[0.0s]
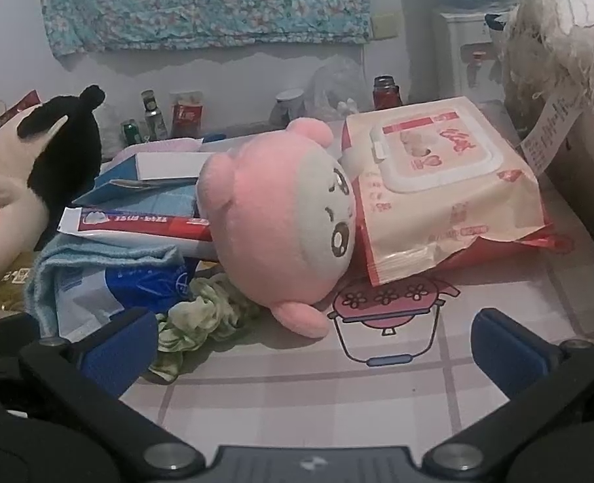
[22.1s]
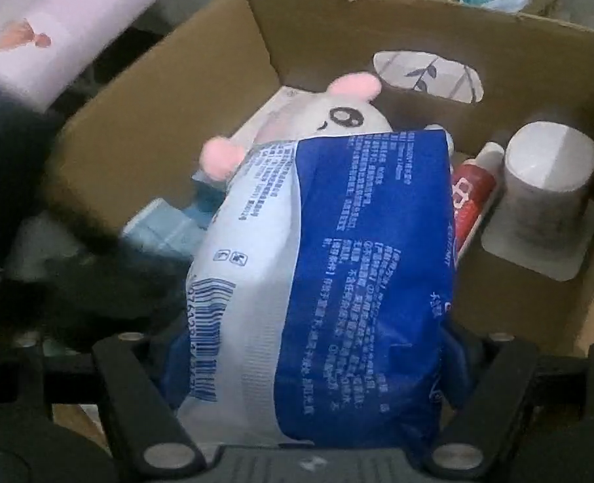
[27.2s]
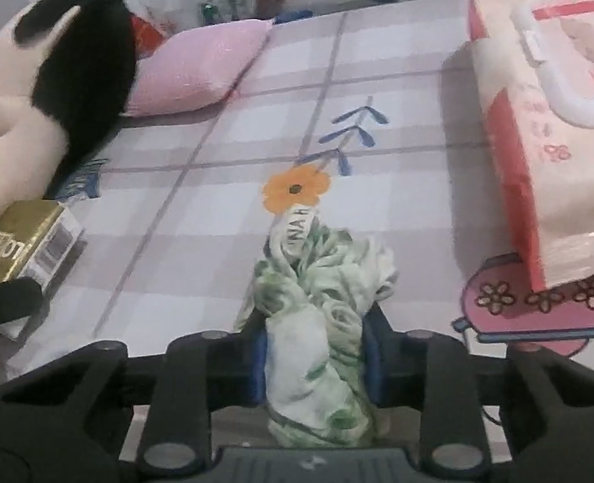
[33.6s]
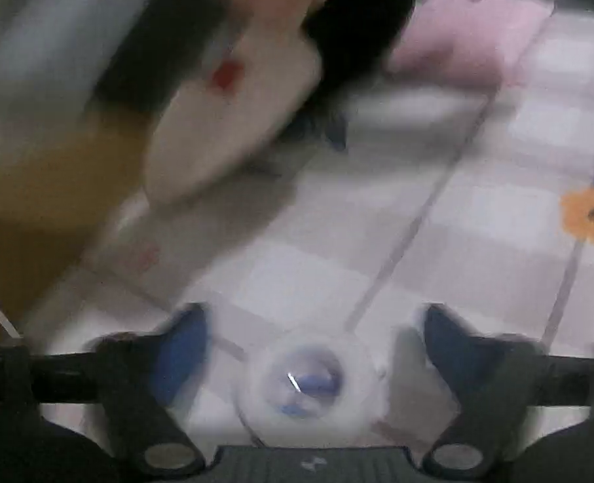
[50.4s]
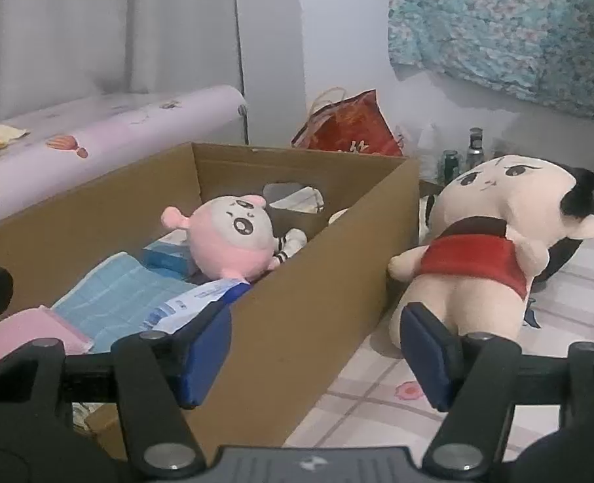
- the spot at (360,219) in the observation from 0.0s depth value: 275 mm.
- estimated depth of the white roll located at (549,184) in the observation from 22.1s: 218 mm.
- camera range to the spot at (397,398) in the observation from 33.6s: 162 mm.
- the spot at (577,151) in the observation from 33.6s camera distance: 205 mm.
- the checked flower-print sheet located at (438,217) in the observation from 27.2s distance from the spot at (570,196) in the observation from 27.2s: 68 mm.
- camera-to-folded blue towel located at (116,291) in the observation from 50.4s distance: 446 mm.
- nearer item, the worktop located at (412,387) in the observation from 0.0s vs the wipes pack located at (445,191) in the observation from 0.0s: The worktop.
